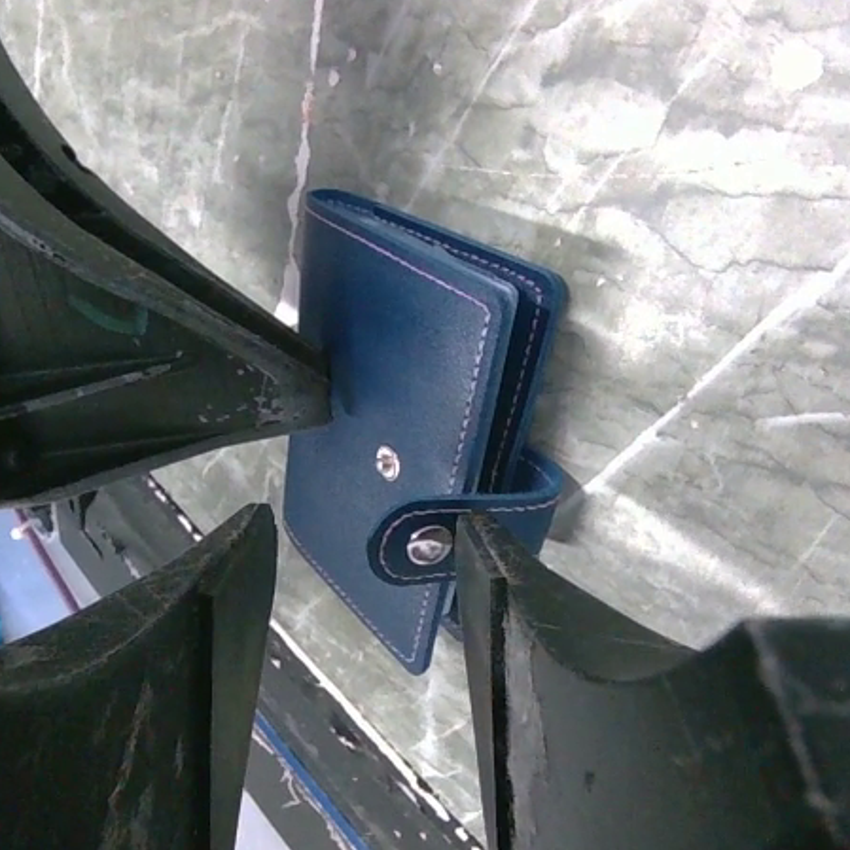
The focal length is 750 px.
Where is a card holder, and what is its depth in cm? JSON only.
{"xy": [432, 324], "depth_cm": 15.4}
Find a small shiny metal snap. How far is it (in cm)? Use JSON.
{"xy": [428, 548], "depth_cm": 15.4}
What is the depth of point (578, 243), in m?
0.150
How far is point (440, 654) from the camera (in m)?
0.220
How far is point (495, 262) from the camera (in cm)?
15.6
